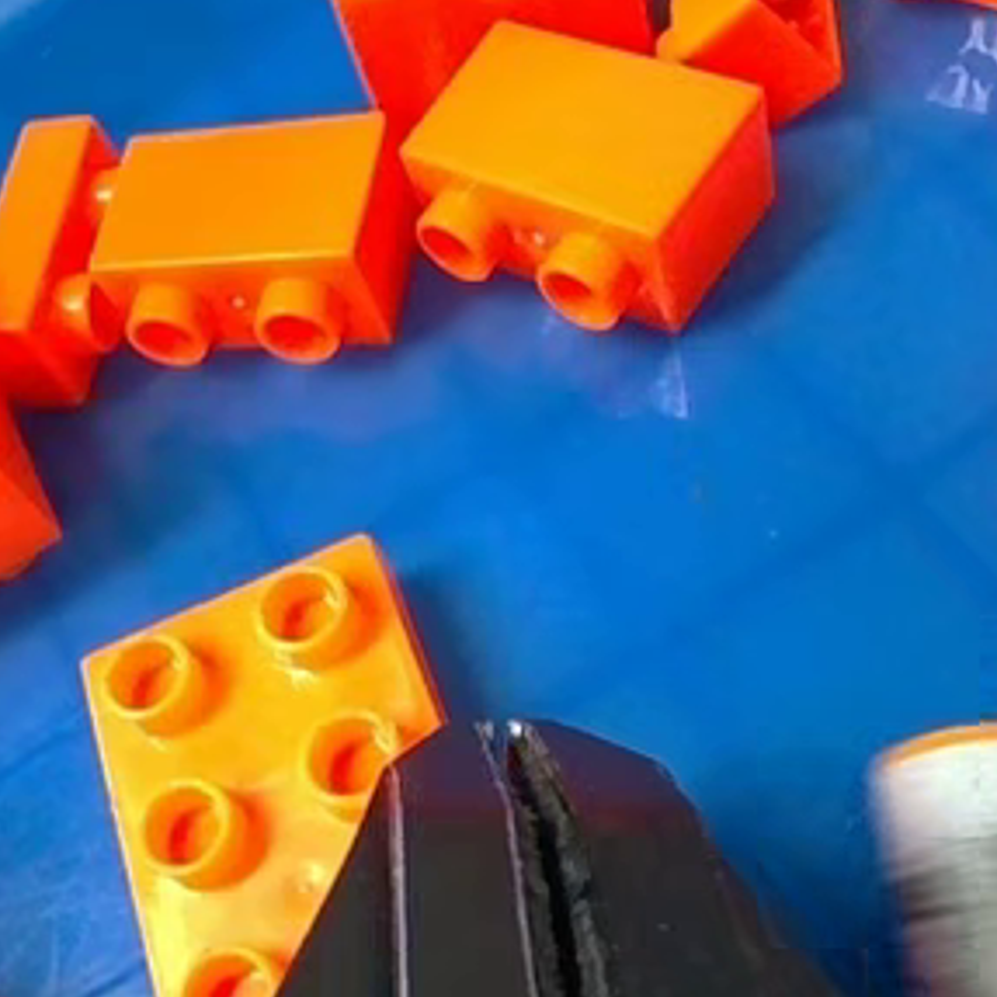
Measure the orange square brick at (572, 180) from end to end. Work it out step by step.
Actual size ≈ 3.5 cm
Endpoints: (410, 138), (753, 228)
Size in the image = √((753 − 410)² + (228 − 138)²) = 355 px
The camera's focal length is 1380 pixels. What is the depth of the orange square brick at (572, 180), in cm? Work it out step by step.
Depth = focal length × actual size / size in the image = 1380 × 3.5 / 355 = 13.6 cm
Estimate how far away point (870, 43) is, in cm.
14.4
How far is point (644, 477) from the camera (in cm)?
13.2
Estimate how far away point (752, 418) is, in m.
0.13
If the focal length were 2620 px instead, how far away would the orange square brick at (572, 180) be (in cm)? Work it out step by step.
Depth = focal length × actual size / size in the image = 2620 × 3.5 / 355 = 25.8 cm
